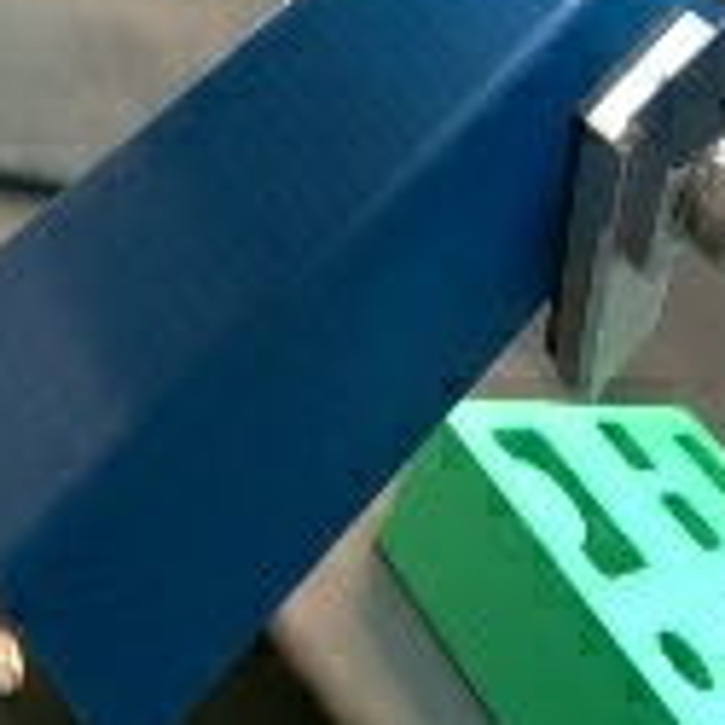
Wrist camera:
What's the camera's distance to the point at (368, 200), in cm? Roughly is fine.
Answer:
From the lens, the point at (368, 200) is about 10 cm away.
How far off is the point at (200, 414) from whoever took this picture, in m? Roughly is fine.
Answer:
The camera sees the point at (200, 414) at a depth of 0.09 m.
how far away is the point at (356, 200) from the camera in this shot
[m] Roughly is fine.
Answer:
The distance from the camera to the point at (356, 200) is 0.10 m.
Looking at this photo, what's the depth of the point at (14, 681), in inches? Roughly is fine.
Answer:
From the viewpoint of this photo, the point at (14, 681) is 8 in away.
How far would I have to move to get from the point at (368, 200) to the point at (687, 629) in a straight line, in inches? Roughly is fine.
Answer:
The actual distance between the point at (368, 200) and the point at (687, 629) is close to 10 in.
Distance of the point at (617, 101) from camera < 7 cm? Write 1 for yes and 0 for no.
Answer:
0
